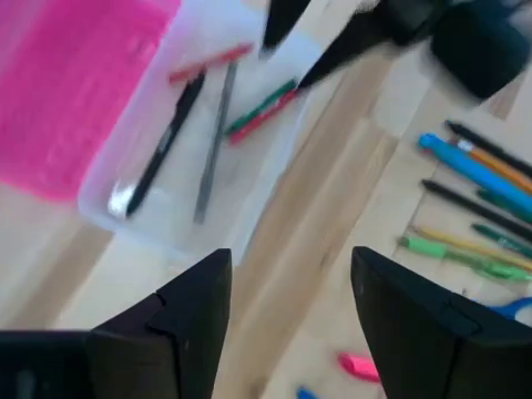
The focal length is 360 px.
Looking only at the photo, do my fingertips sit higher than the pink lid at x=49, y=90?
No.

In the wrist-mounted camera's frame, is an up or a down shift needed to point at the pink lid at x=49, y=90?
Up.

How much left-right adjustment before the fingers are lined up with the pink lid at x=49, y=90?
Left: 19.5 centimeters.

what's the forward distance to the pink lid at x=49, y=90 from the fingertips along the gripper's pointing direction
22.7 centimeters.

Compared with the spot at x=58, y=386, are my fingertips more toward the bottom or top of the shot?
Top.

